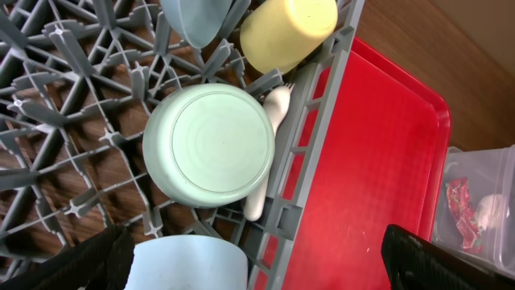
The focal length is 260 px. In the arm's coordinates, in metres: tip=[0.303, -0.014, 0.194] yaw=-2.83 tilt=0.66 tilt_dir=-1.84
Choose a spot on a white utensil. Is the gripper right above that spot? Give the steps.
White utensil: at (276, 104)
Going straight down, the gripper lands at: (196, 200)
Offset right in the image: about 0.096 m
Offset up in the image: about 0.097 m
Image right, in the arm's axes = (cos(yaw), sin(yaw)) = (cos(-2.83), sin(-2.83)) = (-0.952, -0.307)
Image up, in the arm's axes = (-sin(yaw), cos(yaw)) = (0.307, -0.952)
Move = offset right * image right + offset up * image up = 0.096 * (-0.952, -0.307) + 0.097 * (0.307, -0.952) = (-0.062, -0.122) m
Target = tip + move = (0.303, -0.014) + (-0.062, -0.122) = (0.241, -0.136) m
Distance to move = sqrt((-0.062)^2 + (-0.122)^2) = 0.137 m
Lined up (within 0.02 m)? 0.137 >= 0.02, so no
